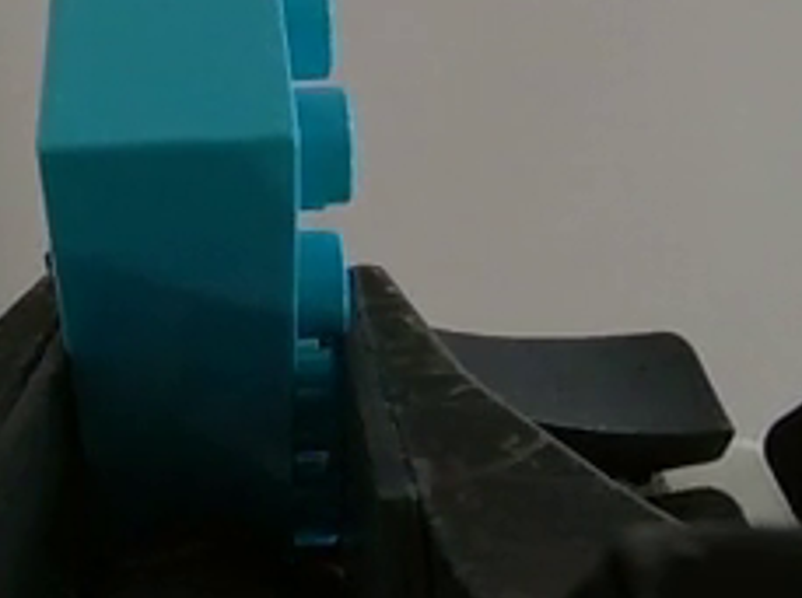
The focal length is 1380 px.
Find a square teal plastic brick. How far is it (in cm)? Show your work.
Pixel: (194, 141)
Endpoints: (50, 227), (299, 227)
Size in pixels = 299 - 50 = 249 px
Physical size: about 1.9 cm
Depth = focal length * physical size / size in pixels = 1380 * 1.9 / 249 = 10.5 cm
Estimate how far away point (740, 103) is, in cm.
75.1
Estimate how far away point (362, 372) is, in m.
0.108
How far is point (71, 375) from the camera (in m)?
0.114
